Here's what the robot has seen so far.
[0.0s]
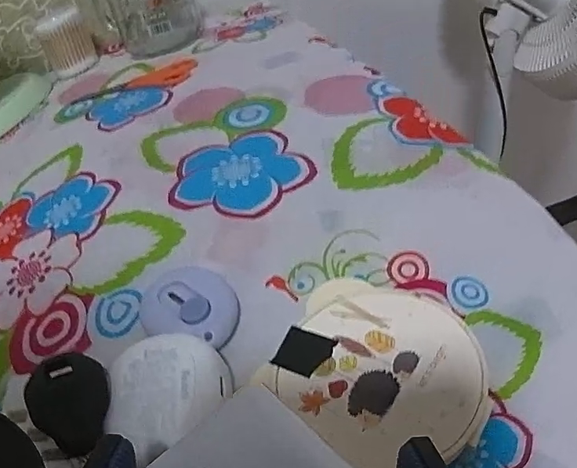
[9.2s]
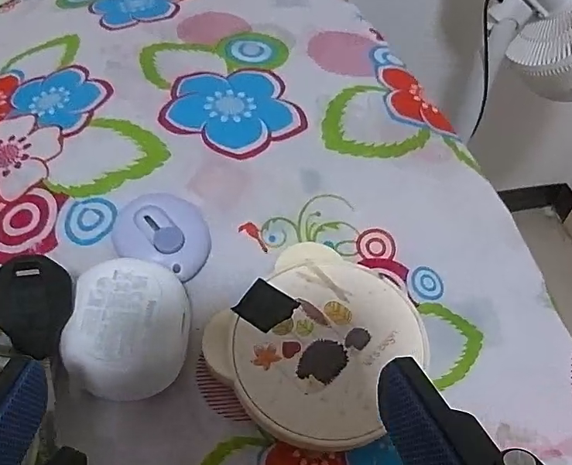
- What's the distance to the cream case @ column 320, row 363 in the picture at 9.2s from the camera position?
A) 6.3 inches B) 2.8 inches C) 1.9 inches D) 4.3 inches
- A)
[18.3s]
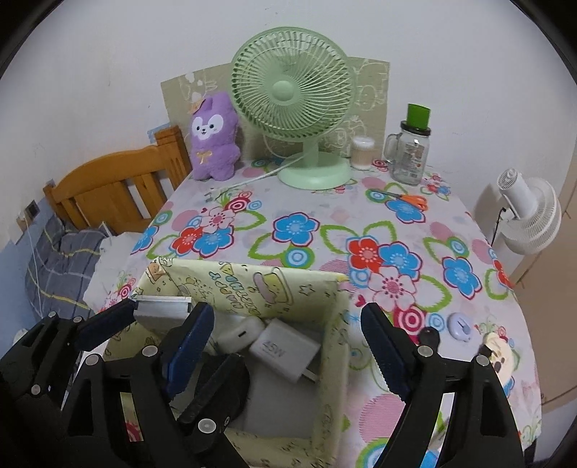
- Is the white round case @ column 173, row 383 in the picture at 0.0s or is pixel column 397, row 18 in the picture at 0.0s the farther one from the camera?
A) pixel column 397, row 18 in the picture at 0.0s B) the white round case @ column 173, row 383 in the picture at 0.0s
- A)
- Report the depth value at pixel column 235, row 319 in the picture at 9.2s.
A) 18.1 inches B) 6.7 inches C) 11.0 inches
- B)
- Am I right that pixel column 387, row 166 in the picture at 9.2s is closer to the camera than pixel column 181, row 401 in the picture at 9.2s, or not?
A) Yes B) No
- B)
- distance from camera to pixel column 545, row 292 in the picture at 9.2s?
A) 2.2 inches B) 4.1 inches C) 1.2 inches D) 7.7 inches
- D)
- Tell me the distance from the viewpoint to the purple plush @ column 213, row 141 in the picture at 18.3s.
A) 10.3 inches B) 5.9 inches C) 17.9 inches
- C)
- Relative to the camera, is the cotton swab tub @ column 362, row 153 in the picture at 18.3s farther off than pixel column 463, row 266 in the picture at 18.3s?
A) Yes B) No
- A)
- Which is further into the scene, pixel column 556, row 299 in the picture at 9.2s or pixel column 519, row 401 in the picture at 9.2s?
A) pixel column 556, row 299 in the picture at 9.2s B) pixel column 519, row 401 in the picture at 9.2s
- A)
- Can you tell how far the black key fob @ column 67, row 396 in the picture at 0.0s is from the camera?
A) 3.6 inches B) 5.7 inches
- B)
